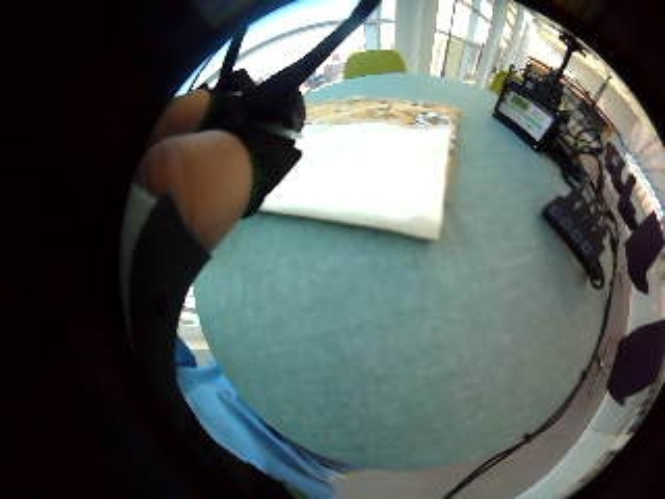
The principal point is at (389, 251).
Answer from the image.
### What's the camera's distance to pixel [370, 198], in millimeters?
143 mm.

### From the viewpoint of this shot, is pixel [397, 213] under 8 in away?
Yes.

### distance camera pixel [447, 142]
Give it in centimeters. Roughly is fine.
18 cm.

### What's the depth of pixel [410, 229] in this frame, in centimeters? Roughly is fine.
14 cm.

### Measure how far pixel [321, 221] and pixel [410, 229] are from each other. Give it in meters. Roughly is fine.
0.09 m.

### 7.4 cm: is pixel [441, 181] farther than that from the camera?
Yes.

